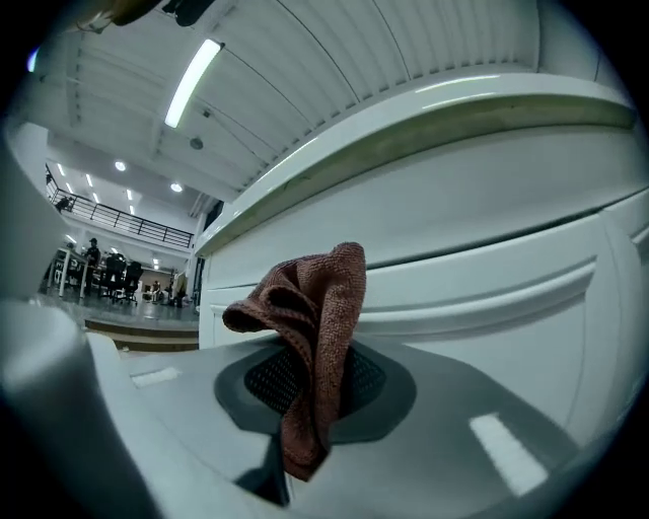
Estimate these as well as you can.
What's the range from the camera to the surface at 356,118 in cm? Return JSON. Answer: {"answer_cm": 12}
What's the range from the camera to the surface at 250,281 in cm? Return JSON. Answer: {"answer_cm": 21}
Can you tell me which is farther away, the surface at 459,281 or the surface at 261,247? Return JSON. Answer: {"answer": "surface at 261,247"}
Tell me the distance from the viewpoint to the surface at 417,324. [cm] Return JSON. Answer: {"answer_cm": 9}
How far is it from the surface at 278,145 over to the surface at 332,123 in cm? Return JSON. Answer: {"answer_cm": 91}
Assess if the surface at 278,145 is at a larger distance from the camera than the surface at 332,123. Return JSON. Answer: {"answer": true}
